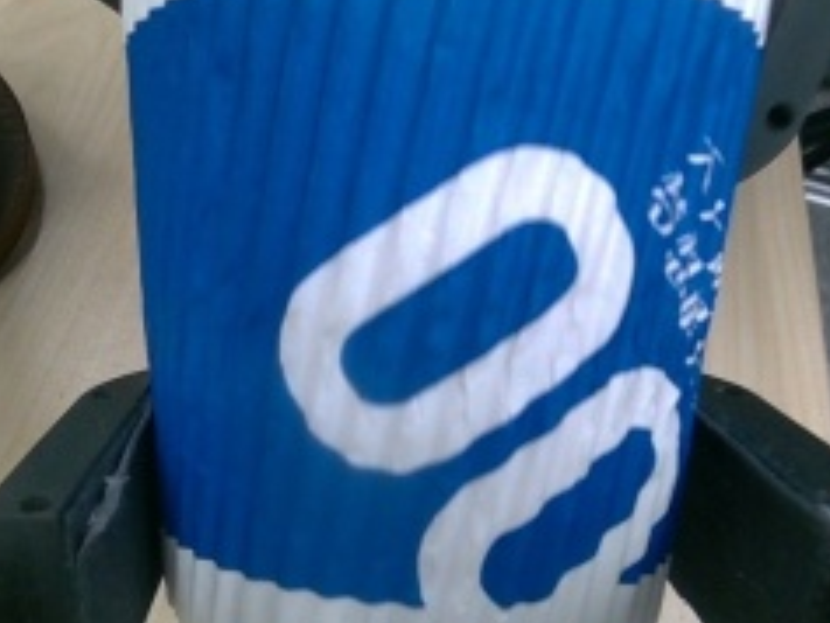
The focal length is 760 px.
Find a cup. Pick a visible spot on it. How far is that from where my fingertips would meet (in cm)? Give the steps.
Where the fingertips would meet: at (402, 421), depth ≈ 11.4 cm
Cup: at (436, 341), depth ≈ 5.8 cm
Forward = object depth − fingertip depth = 5.8 − 11.4 = -5.6 cm
Right of the fingertips ≈ -0.2 cm
Down from the fingertips ≈ -1.0 cm
Distance = √(forward² + right² + down²) = √((-5.6)² + (-0.2)² + (-1.0)²) = 5.7 cm
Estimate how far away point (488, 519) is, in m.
0.063
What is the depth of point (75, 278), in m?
0.188
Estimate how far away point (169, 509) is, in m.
0.077
